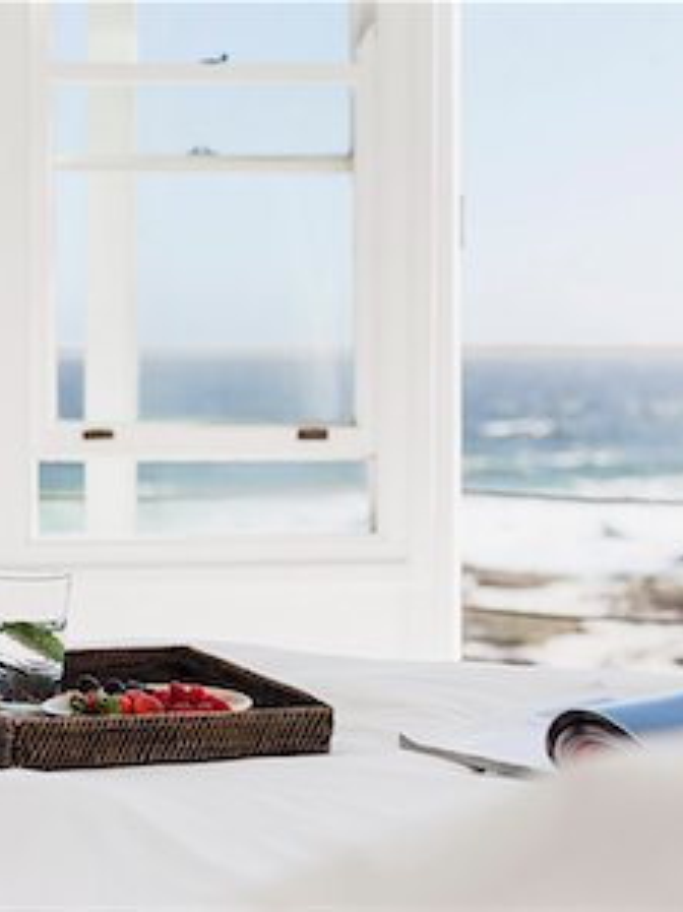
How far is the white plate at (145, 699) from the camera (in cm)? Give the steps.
Edge pixels: (41, 705), (252, 699)
Actual size ≈ 19.1 cm
Size in pixels = √((252 - 41)² + (705 - 699)²) = 211 px
Focal length ≈ 1940 px
Distance from the camera = focal length · actual size / size in pixels = 1940 · 19.1 / 211 = 175.6 cm
